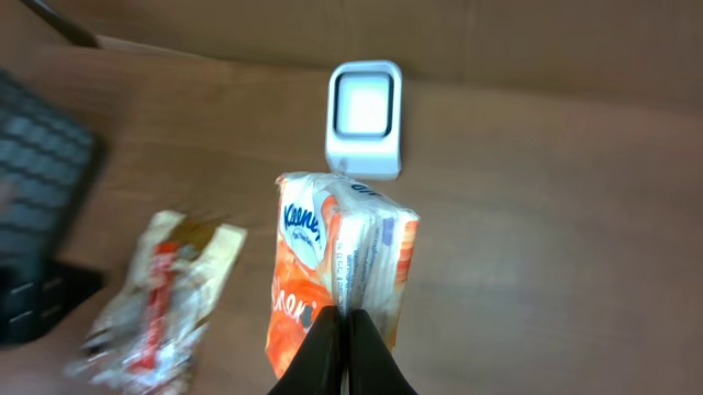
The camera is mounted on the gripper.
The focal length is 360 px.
depth to the point at (679, 363) (mm):
333
the point at (188, 135) depth (mm):
577
range to the point at (643, 18) (mm):
322
